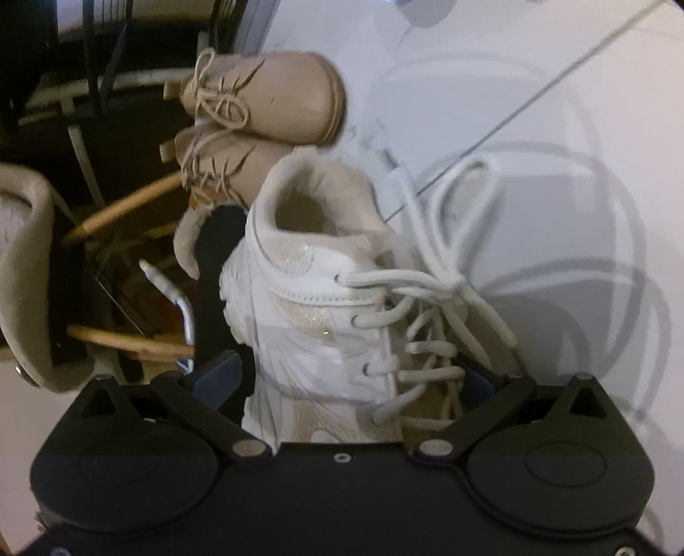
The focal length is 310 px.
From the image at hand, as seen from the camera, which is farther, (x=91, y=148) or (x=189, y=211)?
(x=91, y=148)

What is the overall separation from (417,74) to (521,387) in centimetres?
15.8

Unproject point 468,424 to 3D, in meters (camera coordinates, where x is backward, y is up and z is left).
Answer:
(-0.062, -0.033, -0.029)

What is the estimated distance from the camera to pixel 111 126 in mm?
503

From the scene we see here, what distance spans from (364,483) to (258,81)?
0.267m

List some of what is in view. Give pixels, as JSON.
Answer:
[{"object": "white laced sneaker", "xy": [342, 325]}]

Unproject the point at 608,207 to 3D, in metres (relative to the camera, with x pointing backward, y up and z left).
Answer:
(-0.078, 0.024, -0.093)

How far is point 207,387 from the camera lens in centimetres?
9.5

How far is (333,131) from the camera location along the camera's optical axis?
0.219 metres

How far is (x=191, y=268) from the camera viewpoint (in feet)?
1.557

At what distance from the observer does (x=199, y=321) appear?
379 millimetres

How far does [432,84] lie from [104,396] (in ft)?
0.621

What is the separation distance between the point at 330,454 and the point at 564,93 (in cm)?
13.7

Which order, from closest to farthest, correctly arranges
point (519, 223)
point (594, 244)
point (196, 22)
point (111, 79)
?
1. point (594, 244)
2. point (519, 223)
3. point (111, 79)
4. point (196, 22)

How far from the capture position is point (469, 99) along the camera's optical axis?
12.1 centimetres

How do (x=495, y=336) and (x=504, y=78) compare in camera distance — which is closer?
(x=504, y=78)

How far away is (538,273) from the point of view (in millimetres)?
109

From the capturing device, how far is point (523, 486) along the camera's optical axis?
0.038 m
